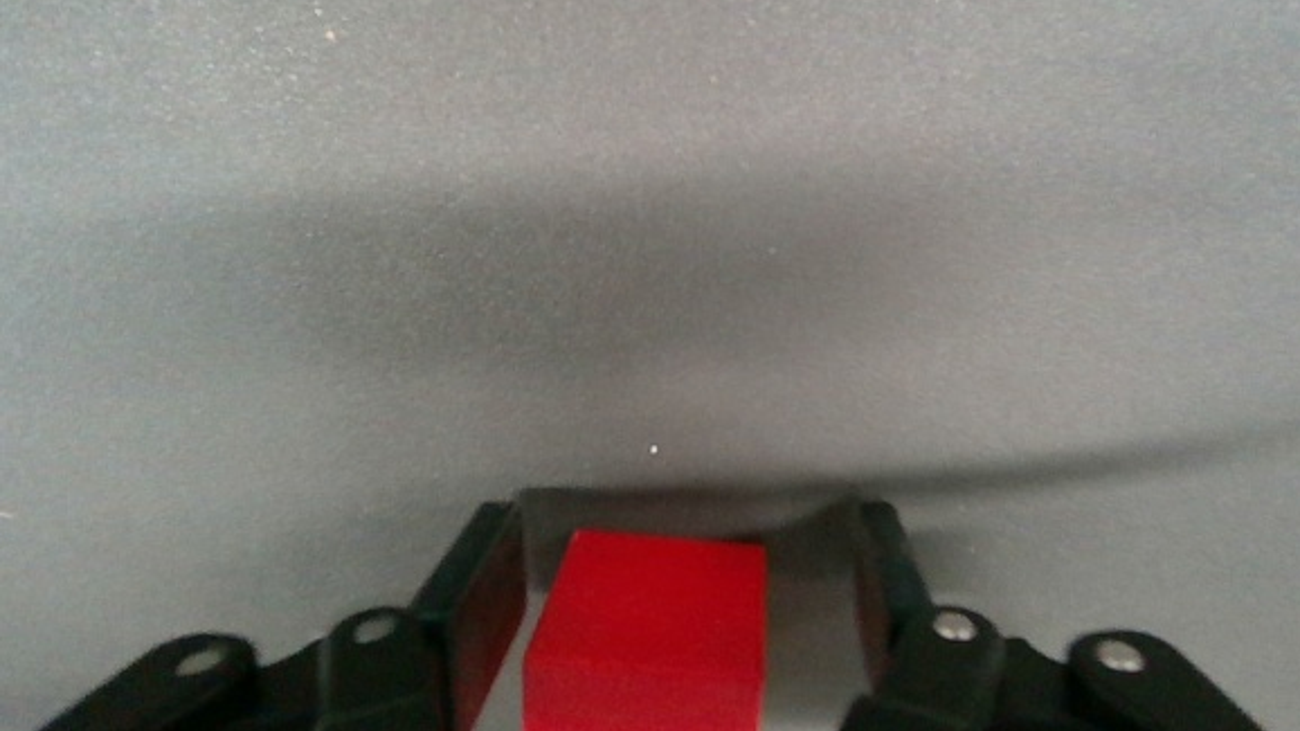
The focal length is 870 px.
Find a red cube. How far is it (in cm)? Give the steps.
Position in the image: (648, 651)
Edges: (525, 656), (765, 666)
Size in the image = sqrt((765 - 525)^2 + (666 - 656)^2) = 240 px
Physical size: about 3.3 cm
Depth = focal length * physical size / size in the image = 870 * 3.3 / 240 = 12.0 cm
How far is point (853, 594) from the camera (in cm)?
15.6
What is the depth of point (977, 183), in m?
0.14
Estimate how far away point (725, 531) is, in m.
0.15
